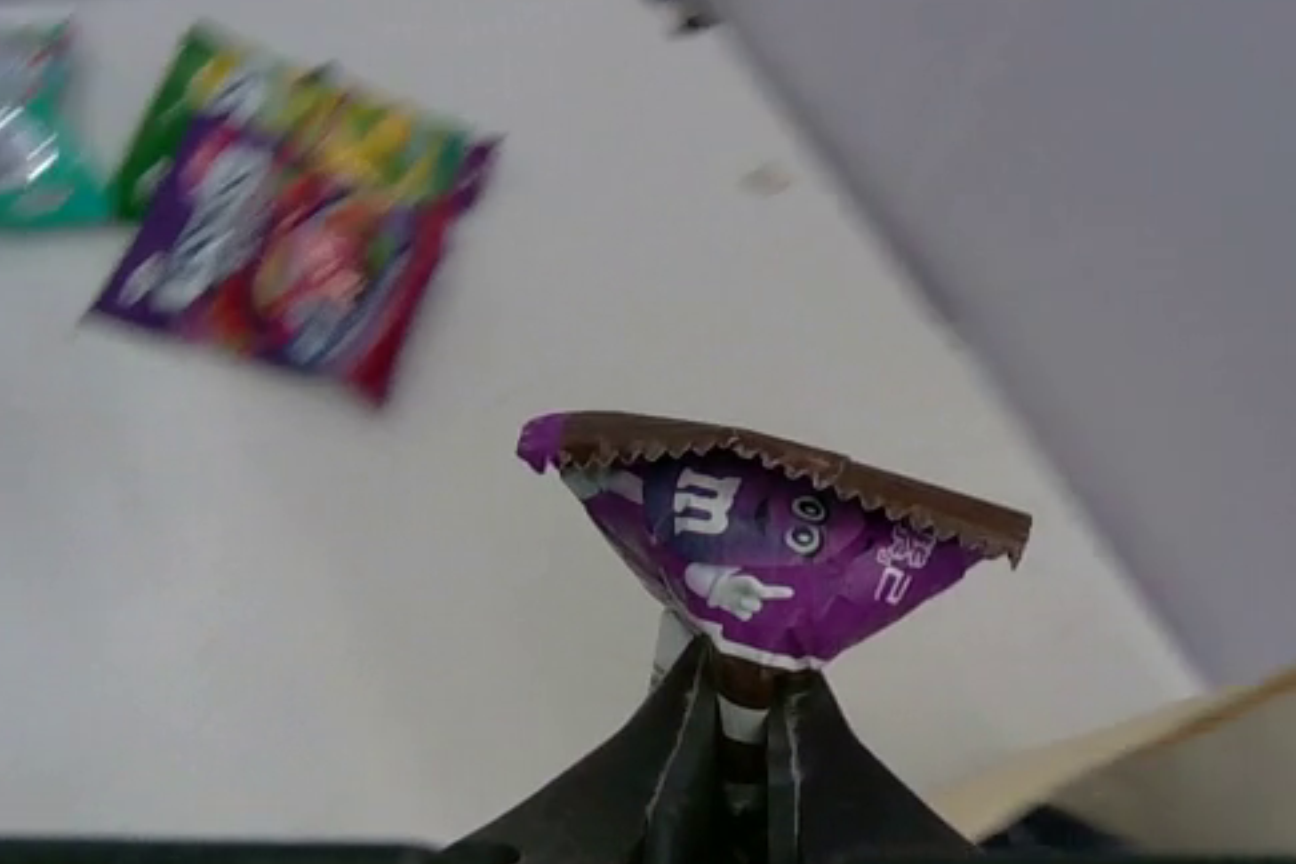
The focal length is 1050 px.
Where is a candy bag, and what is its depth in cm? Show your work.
Location: (257, 257)
Opposite edges: (150, 211), (414, 312)
Apparent span = sqrt((414 - 150)**2 + (312 - 211)**2) = 283 px
Physical span ~ 15.6 cm
Depth = focal length * physical span / apparent span = 1050 * 15.6 / 283 = 57.9 cm
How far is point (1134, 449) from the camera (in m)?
0.648
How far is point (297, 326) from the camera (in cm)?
55.1
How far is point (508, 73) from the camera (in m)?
0.731
